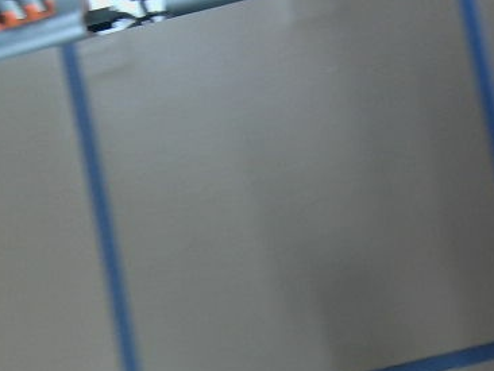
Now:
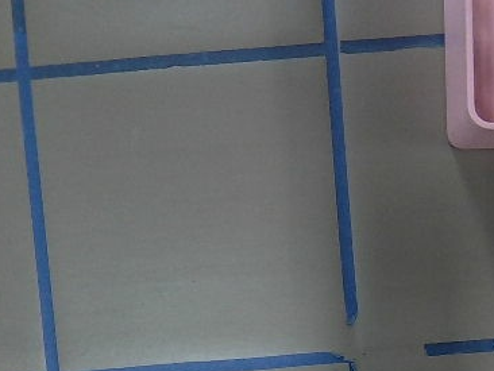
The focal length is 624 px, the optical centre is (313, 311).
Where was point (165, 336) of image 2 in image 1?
out of view
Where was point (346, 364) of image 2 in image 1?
out of view
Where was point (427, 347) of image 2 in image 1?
out of view
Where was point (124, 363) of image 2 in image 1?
out of view
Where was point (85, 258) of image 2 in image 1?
out of view
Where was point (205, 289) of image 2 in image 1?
out of view
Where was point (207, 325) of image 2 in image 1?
out of view
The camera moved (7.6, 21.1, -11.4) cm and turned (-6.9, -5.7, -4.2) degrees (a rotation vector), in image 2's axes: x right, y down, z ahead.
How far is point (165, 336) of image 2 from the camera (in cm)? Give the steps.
In image 1: out of view, so can't triangulate
Depth by eye ≈ 49.5 cm
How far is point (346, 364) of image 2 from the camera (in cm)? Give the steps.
In image 1: out of view, so can't triangulate
Depth by eye ≈ 49.6 cm
